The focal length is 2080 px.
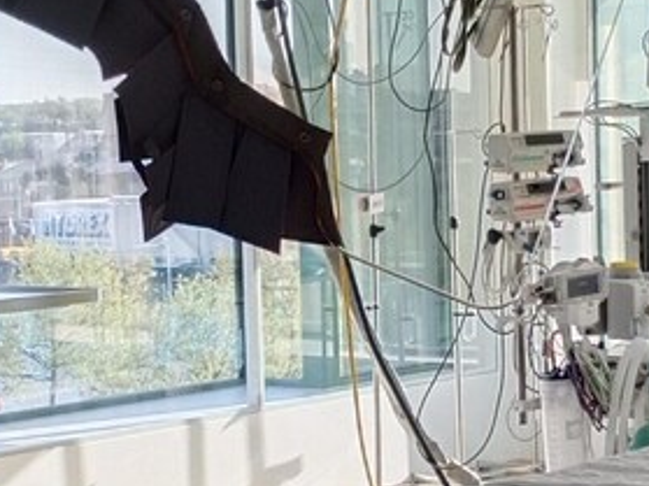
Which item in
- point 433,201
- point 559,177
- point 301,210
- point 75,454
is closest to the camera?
point 301,210

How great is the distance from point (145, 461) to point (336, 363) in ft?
3.85

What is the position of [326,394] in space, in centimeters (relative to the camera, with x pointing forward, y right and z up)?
(797, 1, -58)

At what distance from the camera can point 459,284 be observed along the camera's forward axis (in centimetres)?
853

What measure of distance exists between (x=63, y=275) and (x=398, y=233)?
64.3 inches

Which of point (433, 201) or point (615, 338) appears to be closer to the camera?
point (615, 338)

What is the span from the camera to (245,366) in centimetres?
780

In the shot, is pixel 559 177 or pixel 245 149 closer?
pixel 245 149

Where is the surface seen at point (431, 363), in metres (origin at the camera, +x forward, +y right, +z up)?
(8.47, 0.43, -0.49)

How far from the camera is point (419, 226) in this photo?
332 inches

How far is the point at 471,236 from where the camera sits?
336 inches

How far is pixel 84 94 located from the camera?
7.29 meters

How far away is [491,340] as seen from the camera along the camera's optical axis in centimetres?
866

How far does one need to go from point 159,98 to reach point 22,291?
3.41 meters

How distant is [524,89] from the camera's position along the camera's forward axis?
8.33m

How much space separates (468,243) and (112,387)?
6.06ft

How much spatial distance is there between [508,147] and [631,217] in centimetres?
44

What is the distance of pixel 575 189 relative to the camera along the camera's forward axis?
657cm

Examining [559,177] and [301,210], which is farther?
[559,177]

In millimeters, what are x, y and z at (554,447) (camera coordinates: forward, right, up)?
(6341, 699, -622)

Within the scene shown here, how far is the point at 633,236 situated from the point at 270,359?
2118 millimetres

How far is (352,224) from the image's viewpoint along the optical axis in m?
8.01

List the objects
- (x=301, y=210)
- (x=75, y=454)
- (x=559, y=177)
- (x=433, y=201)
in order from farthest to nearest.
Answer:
(x=433, y=201), (x=75, y=454), (x=559, y=177), (x=301, y=210)
